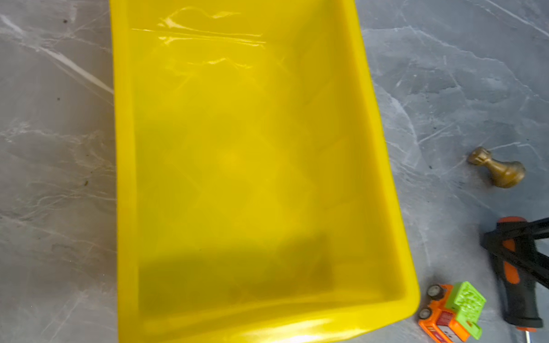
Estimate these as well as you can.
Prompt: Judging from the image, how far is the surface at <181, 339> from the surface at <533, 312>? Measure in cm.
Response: 33.8 centimetres

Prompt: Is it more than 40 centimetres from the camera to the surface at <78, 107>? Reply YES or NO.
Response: NO

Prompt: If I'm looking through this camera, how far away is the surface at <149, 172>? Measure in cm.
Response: 22.3 centimetres

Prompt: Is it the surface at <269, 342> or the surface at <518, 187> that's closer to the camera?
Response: the surface at <269, 342>

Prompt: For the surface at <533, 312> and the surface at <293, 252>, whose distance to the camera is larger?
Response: the surface at <533, 312>

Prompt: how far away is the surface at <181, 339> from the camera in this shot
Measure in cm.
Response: 13.8 centimetres

